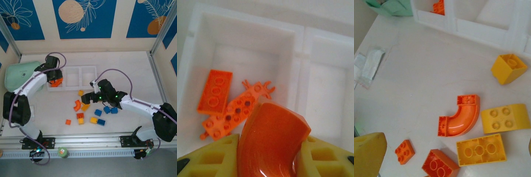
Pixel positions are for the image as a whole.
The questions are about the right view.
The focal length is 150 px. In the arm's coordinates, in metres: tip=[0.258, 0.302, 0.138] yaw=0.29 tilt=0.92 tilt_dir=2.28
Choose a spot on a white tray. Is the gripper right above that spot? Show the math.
White tray: pixel (486, 31)
Where the gripper would land: (497, 140)
Error right in the image: about 0.004 m
Error up in the image: about 0.149 m
Image right, in the arm's axes = (cos(yaw), sin(yaw)) = (cos(0.29), sin(0.29)) = (0.958, 0.286)
Image up, in the arm's axes = (-sin(yaw), cos(yaw)) = (-0.286, 0.958)
Move = error right * image right + error up * image up = 0.004 * (0.958, 0.286) + 0.149 * (-0.286, 0.958) = (-0.039, 0.144) m
New position = tip + move = (0.258, 0.302) + (-0.039, 0.144) = (0.219, 0.446) m
Distance to move = sqrt((-0.039)^2 + 0.144^2) = 0.149 m
Lined up (within 0.02 m)? 0.149 >= 0.02, so no
